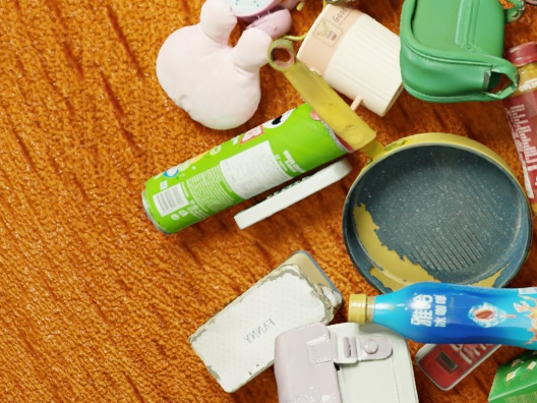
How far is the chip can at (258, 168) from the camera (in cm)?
101.7
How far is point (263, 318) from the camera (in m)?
1.028
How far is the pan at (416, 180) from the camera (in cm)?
94.0
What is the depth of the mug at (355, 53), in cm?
95.8
